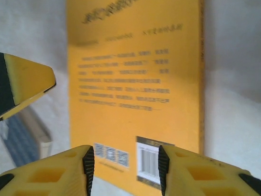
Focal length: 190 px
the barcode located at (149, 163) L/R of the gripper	Right.
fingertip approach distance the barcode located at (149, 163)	0.040 metres.
